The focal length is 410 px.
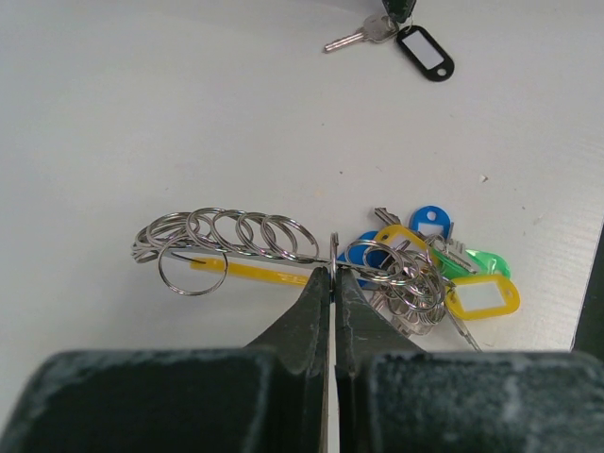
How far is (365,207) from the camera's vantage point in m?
0.243

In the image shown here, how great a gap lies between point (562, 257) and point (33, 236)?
0.328 metres

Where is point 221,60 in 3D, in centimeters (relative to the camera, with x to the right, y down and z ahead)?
(-5.7, -11.9, 29.8)

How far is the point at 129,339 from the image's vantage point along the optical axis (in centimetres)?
24.8

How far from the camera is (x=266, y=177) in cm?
26.2

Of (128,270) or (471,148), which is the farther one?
(128,270)

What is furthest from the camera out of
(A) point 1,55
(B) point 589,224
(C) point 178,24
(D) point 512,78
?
(A) point 1,55

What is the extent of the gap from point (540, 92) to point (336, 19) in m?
0.147

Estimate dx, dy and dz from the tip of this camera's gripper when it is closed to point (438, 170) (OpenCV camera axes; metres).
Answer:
(0.071, -0.053, 0.092)

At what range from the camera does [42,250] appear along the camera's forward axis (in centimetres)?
27.9

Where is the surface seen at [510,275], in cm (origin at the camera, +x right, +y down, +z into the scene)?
(11.4, 2.7, 21.3)

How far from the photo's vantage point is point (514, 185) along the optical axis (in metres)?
0.229

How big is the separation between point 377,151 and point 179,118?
139 mm

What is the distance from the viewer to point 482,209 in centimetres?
22.8

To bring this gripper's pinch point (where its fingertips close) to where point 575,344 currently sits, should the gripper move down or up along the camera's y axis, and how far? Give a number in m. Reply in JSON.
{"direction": "down", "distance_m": 0.047}

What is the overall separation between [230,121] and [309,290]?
0.631ft

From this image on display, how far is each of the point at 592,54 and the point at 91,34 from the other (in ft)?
1.183

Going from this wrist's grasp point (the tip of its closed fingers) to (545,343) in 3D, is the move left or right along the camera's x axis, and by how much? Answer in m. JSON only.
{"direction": "right", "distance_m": 0.116}

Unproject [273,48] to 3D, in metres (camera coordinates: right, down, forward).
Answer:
(-0.020, -0.126, 0.292)

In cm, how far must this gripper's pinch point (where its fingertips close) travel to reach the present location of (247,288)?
10.5

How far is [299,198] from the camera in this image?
0.253 m

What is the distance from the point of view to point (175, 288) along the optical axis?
0.817 ft

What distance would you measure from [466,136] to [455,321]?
0.113m

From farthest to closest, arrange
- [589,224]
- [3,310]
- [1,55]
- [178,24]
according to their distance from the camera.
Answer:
[1,55] → [178,24] → [3,310] → [589,224]

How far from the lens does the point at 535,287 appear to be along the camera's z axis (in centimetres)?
21.0

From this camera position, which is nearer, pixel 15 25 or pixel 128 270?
pixel 128 270

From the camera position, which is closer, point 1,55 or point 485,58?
point 485,58
